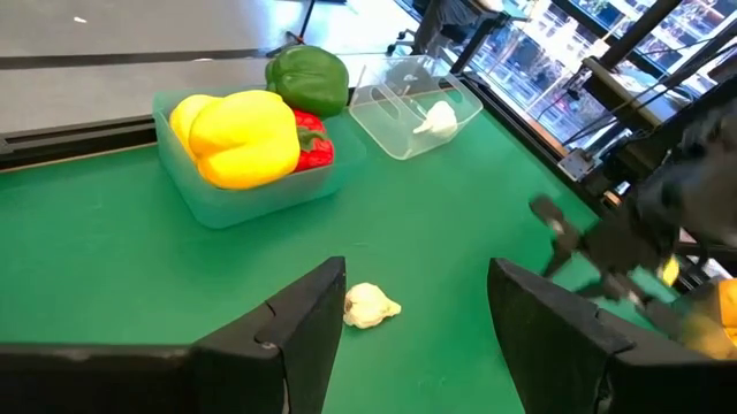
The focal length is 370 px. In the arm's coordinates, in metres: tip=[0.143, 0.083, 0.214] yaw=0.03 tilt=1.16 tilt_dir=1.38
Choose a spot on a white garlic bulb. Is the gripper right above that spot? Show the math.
White garlic bulb: pixel (370, 306)
Spot straight below the gripper: below the image
Gap right in the image ≈ 0.087 m
Gap up in the image ≈ 0.109 m
Image right, in the arm's axes = (cos(yaw), sin(yaw)) = (cos(0.03), sin(0.03)) = (1.000, 0.030)
Image up, in the arm's axes = (-sin(yaw), cos(yaw)) = (-0.030, 1.000)
Move = gap right × image right + gap up × image up = 0.087 × (1.000, 0.030) + 0.109 × (-0.030, 1.000) = (0.084, 0.112) m
New position = tip + move = (0.143, 0.083) + (0.084, 0.112) = (0.227, 0.195) m
Length of the move = √(0.084² + 0.112²) = 0.140 m
Lined up (within 0.02 m)? 0.140 ≥ 0.02, so no
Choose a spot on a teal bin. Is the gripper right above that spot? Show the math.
Teal bin: pixel (223, 207)
Spot straight below the gripper: below the image
Gap right in the image ≈ -0.060 m
Gap up in the image ≈ 0.164 m
Image right, in the arm's axes = (cos(yaw), sin(yaw)) = (cos(0.03), sin(0.03)) = (1.000, 0.030)
Image up, in the arm's axes = (-sin(yaw), cos(yaw)) = (-0.030, 1.000)
Move = gap right × image right + gap up × image up = -0.060 × (1.000, 0.030) + 0.164 × (-0.030, 1.000) = (-0.065, 0.162) m
New position = tip + move = (0.143, 0.083) + (-0.065, 0.162) = (0.078, 0.245) m
Length of the move = √((-0.065)² + 0.162²) = 0.175 m
Lined up (within 0.02 m)? 0.175 ≥ 0.02, so no
